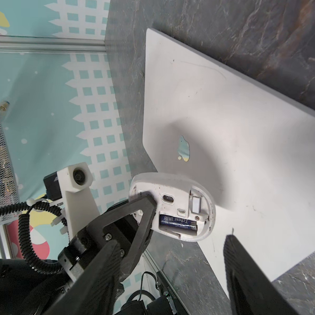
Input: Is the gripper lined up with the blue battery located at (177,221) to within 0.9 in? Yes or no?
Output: No
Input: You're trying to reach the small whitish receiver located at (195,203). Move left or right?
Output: Right for the small whitish receiver located at (195,203).
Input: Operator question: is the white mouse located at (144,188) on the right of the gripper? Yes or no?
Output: No
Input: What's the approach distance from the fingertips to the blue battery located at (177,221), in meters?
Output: Looks like 0.070 m.
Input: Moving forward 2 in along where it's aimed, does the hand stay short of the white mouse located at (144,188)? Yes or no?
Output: Yes
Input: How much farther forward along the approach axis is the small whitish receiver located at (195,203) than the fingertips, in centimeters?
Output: Estimated 6.6 cm.
